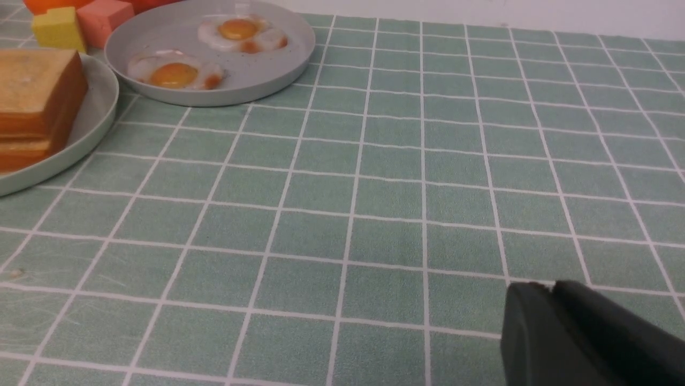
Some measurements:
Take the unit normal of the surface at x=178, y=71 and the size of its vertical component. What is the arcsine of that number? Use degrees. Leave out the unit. 89
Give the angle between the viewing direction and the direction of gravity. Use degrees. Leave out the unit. 47
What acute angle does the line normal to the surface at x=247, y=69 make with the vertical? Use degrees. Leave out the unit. 2
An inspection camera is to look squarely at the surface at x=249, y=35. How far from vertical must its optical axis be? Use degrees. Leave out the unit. 7
